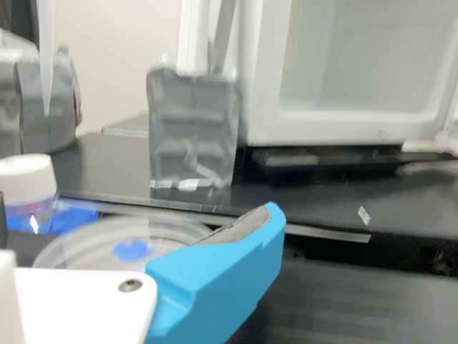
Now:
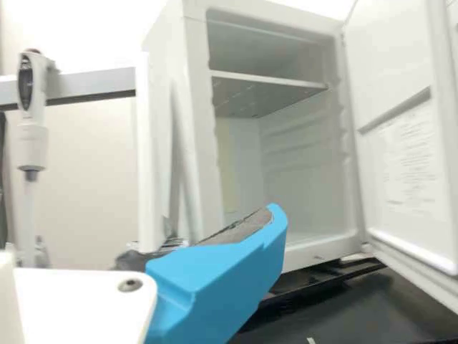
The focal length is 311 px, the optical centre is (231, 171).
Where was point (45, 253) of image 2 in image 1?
[71, 68]
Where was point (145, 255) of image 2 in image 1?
[182, 77]
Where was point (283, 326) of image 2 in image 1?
[325, 192]
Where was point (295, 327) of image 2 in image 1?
[340, 196]
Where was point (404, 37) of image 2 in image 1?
out of view
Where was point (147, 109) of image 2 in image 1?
out of view
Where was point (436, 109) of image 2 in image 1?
out of view
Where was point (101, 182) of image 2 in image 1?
[139, 14]
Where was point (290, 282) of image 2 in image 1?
[340, 154]
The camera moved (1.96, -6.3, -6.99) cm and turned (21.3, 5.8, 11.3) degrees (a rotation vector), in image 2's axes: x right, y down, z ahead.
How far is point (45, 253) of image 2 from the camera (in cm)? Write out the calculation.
Same point in image 1: (71, 68)
Lens distortion: small
Corrected for the turn = (71, 68) rotated by (-21.3, -5.8, -11.3) degrees = (29, 221)
Parallax in y = 221 - 253 = -32 px
Pixels from centre = 221 - 171 = 50 px
Depth = (focal length × move down - pixels from centre × move ahead) / parallax = (311 × (-6.3) - 50 × (-6.99)) / (-32) = (-1959.3 - (-349.5)) / (-32) = -1609.8 / (-32) = 50.3 cm
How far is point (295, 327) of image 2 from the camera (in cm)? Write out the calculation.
Same point in image 1: (340, 196)
Lens distortion: small
Corrected for the turn = (340, 196) rotated by (-21.3, -5.8, -11.3) degrees = (329, 297)
Parallax in x = 329 - 295 = 34 px
Pixels from centre = 329 - 231 = 98 px
Depth = (focal length × move right - pixels from centre × move ahead) / parallax = (311 × 1.96 - 98 × (-6.99)) / 34 = (609.56 - (-685.02)) / 34 = 1294.58 / 34 = 38.1 cm
